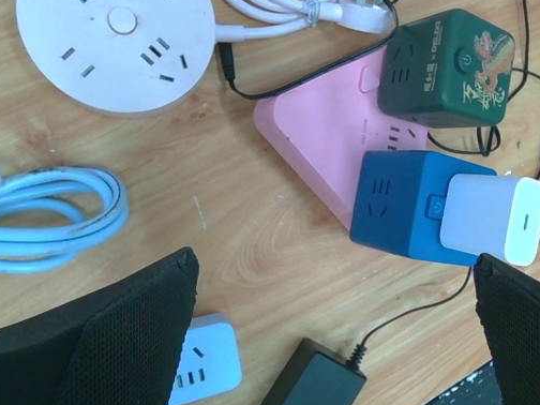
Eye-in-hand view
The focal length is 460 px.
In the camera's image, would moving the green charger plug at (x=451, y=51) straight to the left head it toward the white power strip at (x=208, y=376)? yes
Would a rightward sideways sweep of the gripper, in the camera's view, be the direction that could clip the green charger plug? yes
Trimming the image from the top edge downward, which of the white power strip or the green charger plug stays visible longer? the white power strip
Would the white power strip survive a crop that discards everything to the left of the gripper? no
